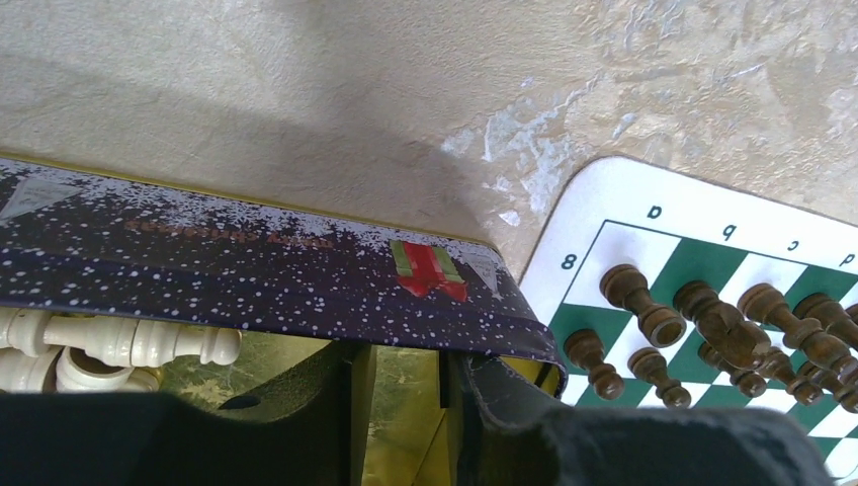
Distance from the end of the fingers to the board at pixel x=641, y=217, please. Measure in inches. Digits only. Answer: 3.5
